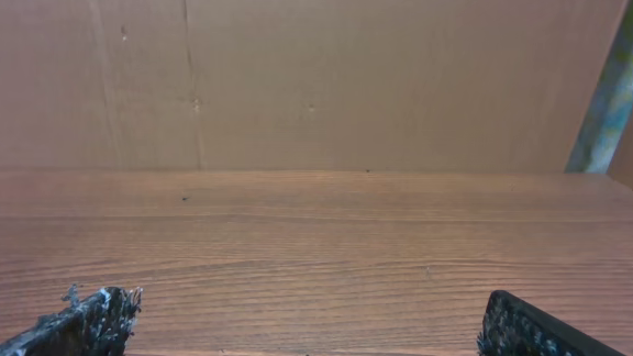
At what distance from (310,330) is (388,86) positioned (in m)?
0.408

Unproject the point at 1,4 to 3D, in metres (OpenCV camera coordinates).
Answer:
(-0.467, -0.257, 0.519)

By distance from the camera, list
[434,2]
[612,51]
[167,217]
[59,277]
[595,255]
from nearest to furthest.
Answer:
[59,277]
[595,255]
[167,217]
[434,2]
[612,51]

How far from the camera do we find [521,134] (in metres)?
0.622

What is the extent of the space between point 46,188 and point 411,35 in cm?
63.6

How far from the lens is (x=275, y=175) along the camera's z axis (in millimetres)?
613

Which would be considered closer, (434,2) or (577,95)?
(434,2)

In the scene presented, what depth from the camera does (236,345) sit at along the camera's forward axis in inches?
11.92

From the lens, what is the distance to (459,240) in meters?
0.440

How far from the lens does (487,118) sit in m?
0.608

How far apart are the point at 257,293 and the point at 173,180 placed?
32.1cm

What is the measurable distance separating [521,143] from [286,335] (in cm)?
54.0

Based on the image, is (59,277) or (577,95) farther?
(577,95)

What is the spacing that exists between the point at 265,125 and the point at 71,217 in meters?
0.314

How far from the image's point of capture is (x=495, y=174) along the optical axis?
24.29 inches

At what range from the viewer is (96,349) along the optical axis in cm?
7.9

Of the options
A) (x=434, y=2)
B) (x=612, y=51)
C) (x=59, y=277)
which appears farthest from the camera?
(x=612, y=51)

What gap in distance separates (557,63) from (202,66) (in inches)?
22.41

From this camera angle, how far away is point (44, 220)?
0.487 meters

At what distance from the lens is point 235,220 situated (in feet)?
1.587

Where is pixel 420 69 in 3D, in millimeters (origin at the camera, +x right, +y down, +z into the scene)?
(167, -174, 572)

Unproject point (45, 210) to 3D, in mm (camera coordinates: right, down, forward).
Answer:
(-393, 47, 509)

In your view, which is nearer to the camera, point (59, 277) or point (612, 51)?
point (59, 277)
